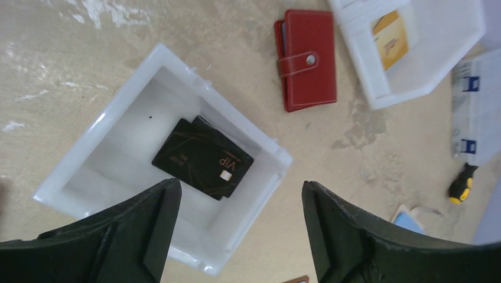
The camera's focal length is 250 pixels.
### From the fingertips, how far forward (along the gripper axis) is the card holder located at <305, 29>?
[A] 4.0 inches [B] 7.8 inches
[B]

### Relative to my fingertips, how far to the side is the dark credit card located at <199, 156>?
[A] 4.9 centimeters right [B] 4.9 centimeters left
[B]

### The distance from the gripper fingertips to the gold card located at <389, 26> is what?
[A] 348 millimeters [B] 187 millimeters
[A]

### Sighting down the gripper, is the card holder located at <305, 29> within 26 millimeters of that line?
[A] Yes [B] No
[B]

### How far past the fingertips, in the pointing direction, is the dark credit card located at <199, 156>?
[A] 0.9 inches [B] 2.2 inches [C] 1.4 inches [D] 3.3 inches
[D]

